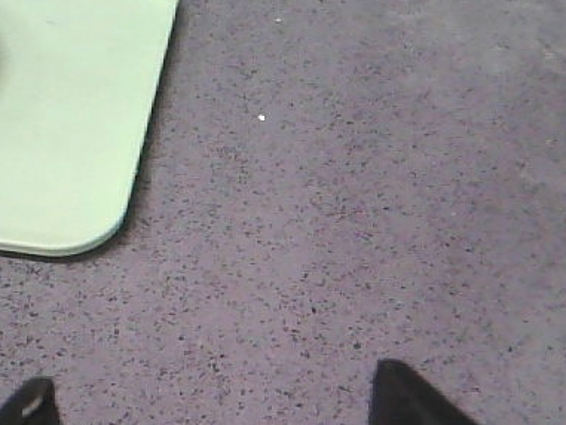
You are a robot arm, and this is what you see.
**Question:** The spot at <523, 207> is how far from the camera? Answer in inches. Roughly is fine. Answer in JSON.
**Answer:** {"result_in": 17}

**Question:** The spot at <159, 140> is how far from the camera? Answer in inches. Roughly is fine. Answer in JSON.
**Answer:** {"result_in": 17}

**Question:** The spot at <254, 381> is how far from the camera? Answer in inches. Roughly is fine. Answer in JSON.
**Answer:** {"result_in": 13}

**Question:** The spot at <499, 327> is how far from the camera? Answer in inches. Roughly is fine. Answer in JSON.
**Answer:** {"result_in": 14}

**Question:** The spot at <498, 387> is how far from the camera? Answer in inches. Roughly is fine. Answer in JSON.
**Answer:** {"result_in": 14}

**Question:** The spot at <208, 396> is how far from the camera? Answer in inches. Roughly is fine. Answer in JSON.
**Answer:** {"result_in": 12}

